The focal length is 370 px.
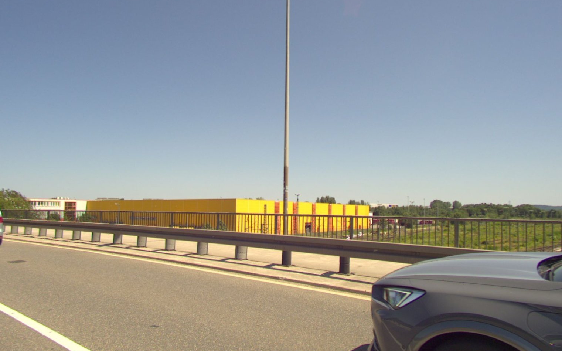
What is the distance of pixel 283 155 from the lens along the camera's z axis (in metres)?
11.6

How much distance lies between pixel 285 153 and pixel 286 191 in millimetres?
1135

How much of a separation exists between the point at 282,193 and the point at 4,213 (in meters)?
8.84

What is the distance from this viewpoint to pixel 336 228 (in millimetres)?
9949

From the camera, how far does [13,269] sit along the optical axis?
789 centimetres

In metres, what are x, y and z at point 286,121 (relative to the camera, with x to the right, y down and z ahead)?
(0.19, -1.64, 11.56)

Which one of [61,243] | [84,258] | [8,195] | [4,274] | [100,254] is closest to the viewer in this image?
[4,274]

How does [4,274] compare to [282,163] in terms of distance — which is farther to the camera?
[282,163]

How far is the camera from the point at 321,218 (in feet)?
33.6

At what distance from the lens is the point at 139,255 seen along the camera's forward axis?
31.4ft

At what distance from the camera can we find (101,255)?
989 cm

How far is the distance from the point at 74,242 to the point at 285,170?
8.10 m

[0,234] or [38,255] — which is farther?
[0,234]

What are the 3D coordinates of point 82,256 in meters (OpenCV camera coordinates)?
(-5.53, 2.18, 9.85)

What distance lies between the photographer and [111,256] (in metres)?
9.86

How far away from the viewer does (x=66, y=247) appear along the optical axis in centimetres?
1149

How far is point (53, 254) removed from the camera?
10.3 metres

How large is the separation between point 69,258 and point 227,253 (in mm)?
4321

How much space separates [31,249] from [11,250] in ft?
2.05

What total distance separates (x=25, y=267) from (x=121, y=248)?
2.97 m

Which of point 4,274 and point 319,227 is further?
point 319,227

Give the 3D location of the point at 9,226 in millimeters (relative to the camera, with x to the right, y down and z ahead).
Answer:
(-8563, 1560, 11051)

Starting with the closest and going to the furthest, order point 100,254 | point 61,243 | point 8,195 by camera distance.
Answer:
1. point 100,254
2. point 61,243
3. point 8,195
